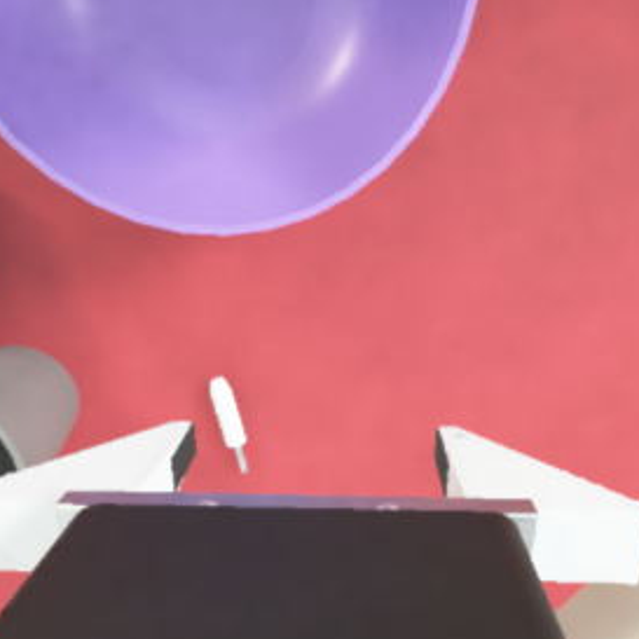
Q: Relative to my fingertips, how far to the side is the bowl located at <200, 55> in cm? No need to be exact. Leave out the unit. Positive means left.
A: 5
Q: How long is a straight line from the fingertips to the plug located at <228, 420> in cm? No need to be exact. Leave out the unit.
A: 14
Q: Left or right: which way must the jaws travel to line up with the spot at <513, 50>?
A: right
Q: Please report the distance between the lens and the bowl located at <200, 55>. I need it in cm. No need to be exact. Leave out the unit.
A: 24
